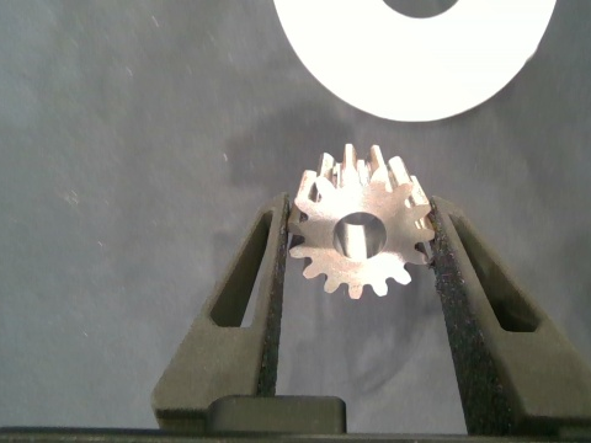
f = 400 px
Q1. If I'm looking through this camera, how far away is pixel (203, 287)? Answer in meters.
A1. Somewhere near 0.212 m.

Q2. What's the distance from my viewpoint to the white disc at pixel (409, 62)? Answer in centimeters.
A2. Depth: 18.8 cm.

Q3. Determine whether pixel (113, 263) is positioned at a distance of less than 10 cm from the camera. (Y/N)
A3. N.

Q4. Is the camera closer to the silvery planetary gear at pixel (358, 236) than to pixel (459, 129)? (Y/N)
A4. Y.

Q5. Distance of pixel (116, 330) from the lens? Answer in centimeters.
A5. 21.5 cm from the camera.

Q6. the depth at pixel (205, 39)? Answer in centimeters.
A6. Maybe 18.7 cm.

